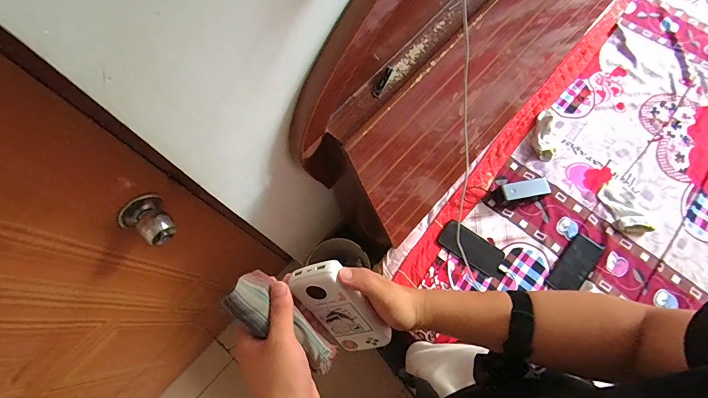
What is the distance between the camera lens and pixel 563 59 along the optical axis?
1120 millimetres

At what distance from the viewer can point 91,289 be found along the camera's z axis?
638 millimetres

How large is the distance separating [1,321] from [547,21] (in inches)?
63.82

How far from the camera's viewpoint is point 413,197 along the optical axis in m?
1.020

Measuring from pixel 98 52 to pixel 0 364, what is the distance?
1.925ft

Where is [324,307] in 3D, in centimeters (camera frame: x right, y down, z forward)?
(-3.4, 12.5, 41.1)

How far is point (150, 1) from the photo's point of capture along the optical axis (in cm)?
29.9

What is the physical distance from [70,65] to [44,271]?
0.399 m

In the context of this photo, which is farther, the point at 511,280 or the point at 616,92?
the point at 616,92

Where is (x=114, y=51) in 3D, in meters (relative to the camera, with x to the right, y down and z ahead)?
(-0.204, -0.126, 0.305)

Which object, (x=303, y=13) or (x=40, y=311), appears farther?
(x=40, y=311)

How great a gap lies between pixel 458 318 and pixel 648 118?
1054 millimetres

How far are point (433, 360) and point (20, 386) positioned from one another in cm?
76.0

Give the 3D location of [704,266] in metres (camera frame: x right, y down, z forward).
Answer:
(0.889, 0.171, 0.907)

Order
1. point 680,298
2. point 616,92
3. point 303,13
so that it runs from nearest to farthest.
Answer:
point 303,13
point 680,298
point 616,92

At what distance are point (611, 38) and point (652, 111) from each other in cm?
26.0

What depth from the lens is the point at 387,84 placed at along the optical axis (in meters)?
0.657

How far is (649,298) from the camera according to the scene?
2.920ft

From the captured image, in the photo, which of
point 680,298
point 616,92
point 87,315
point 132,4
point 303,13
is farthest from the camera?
point 616,92

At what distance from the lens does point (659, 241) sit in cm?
93.3

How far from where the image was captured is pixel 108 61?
0.305 m

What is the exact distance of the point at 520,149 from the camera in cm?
100.7

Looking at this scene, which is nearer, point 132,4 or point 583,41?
point 132,4
